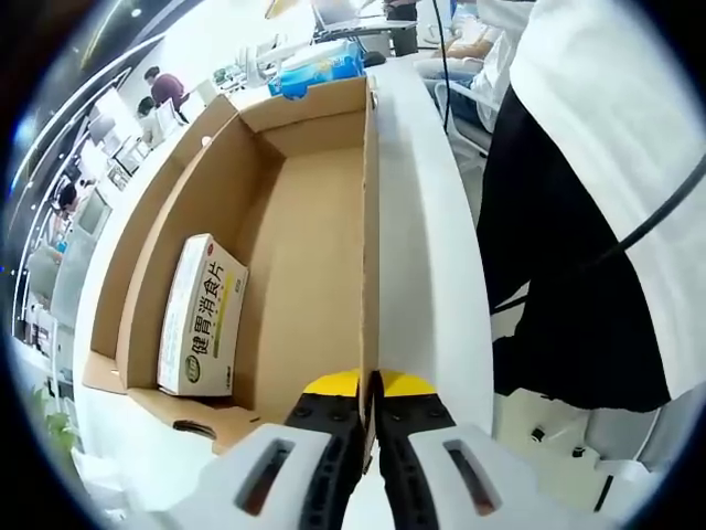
the surface at (328, 328) distance to camera: 6.6 inches
the surface at (321, 160)-the surface at (237, 353) closer to camera: The surface at (237, 353)
far object the surface at (426, 380) vs the surface at (385, 308): The surface at (385, 308)
the surface at (334, 103) distance from viewpoint: 7.8 inches
